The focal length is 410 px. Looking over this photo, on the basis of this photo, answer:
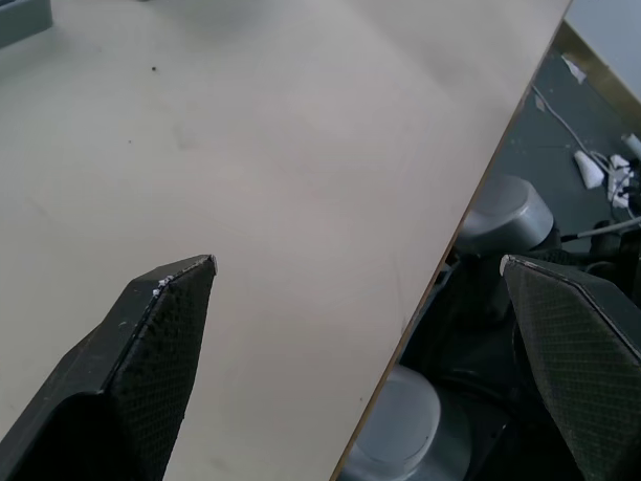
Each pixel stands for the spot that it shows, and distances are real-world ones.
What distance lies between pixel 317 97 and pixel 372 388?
14.8 cm

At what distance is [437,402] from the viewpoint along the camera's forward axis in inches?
11.90

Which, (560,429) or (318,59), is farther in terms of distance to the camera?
(318,59)

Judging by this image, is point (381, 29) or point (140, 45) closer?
point (140, 45)

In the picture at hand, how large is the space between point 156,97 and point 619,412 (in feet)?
0.626

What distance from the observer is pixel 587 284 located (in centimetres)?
7.5

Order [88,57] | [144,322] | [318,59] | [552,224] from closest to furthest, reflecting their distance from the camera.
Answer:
1. [144,322]
2. [88,57]
3. [318,59]
4. [552,224]

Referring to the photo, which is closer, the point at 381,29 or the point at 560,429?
the point at 560,429

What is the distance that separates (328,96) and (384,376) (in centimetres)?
14.7

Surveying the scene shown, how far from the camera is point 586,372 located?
70 mm

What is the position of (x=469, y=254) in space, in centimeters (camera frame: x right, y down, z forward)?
(15.3, 1.4, 42.3)

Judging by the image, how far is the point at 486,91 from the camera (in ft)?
0.954

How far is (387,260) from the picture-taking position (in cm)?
20.0

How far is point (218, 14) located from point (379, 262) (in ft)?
0.501

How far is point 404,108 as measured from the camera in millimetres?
247

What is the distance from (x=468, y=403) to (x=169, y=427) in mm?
301

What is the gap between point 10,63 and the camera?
159mm

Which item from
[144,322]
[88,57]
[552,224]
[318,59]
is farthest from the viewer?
[552,224]

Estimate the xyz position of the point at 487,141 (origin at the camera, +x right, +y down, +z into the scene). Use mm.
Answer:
(110, -65, 269)

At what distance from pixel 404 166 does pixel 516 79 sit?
158 millimetres

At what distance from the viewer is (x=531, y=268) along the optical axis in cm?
9.2

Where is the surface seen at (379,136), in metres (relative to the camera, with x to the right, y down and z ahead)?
(0.033, -0.058, 0.229)

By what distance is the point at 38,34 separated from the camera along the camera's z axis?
0.548ft
